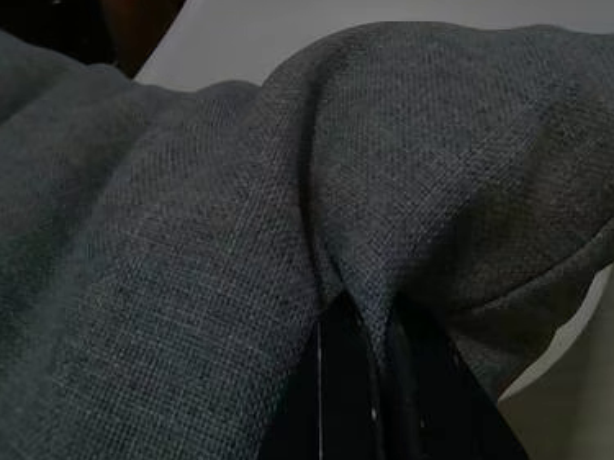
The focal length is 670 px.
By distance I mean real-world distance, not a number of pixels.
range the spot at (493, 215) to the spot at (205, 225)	4.6 cm
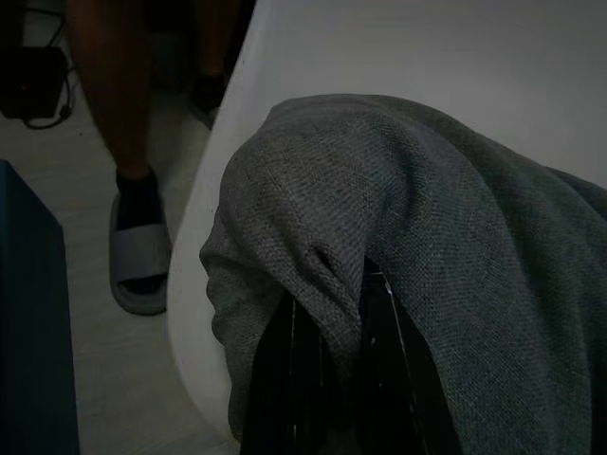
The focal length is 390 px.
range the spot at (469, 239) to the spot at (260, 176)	6.1 cm
